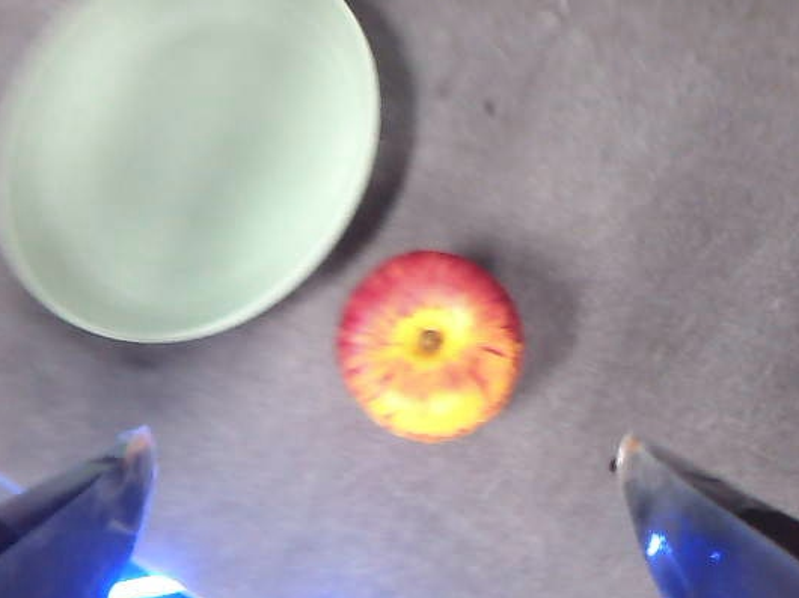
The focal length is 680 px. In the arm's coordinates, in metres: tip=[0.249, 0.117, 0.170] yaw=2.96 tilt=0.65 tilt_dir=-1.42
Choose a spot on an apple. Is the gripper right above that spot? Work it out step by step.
Apple: at (431, 339)
Spot straight below the gripper: (478, 474)
Error right in the image ~ -0.008 m
Error up in the image ~ 0.043 m
Image right, in the arm's axes = (cos(yaw), sin(yaw)) = (cos(2.96), sin(2.96)) = (-0.984, 0.181)
Image up, in the arm's axes = (-sin(yaw), cos(yaw)) = (-0.181, -0.984)
Move = error right * image right + error up * image up = -0.008 * (-0.984, 0.181) + 0.043 * (-0.181, -0.984) = (0.000, -0.044) m
Goal = tip + move = (0.249, 0.117) + (0.000, -0.044) = (0.249, 0.073) m
Distance to move = sqrt(0.000**2 + (-0.044)**2) = 0.044 m
Lined up (within 0.02 m)? 0.044 >= 0.02, so no
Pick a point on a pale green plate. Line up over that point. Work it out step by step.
Pale green plate: at (190, 121)
Spot straight below the gripper: (478, 474)
Error right in the image ~ -0.143 m
Error up in the image ~ 0.175 m
Image right, in the arm's axes = (cos(yaw), sin(yaw)) = (cos(2.96), sin(2.96)) = (-0.984, 0.181)
Image up, in the arm's axes = (-sin(yaw), cos(yaw)) = (-0.181, -0.984)
Move = error right * image right + error up * image up = -0.143 * (-0.984, 0.181) + 0.175 * (-0.181, -0.984) = (0.109, -0.198) m
Goal = tip + move = (0.249, 0.117) + (0.109, -0.198) = (0.358, -0.081) m
Distance to move = sqrt(0.109**2 + (-0.198)**2) = 0.226 m
Lined up already (within 0.02 m)? 0.226 >= 0.02, so no
